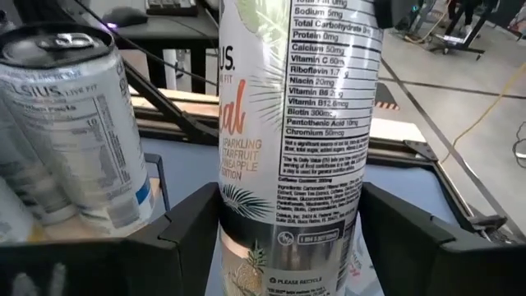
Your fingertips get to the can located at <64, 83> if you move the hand 11 cm left, 4 cm up and 3 cm forward.
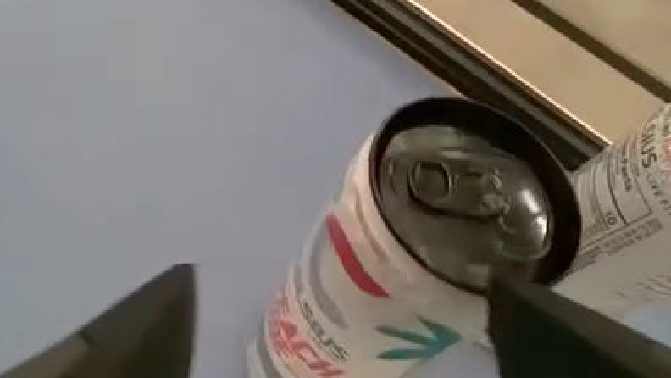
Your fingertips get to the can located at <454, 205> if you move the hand 3 cm right, 1 cm up and 3 cm forward.
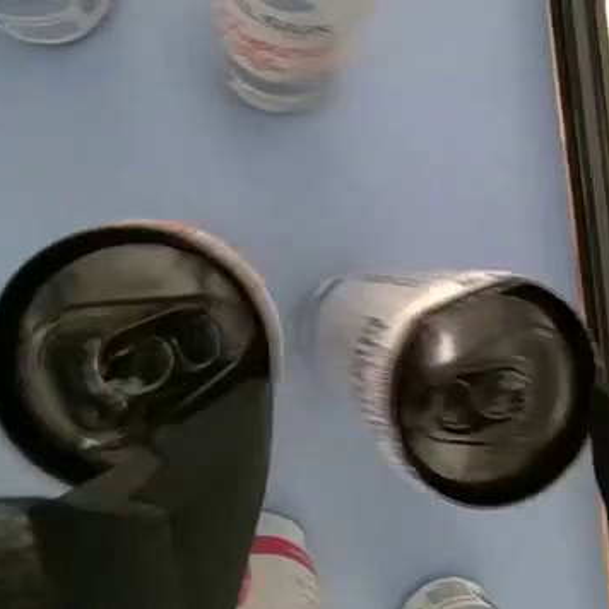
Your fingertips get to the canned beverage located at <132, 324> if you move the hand 6 cm left, 2 cm up and 0 cm forward.
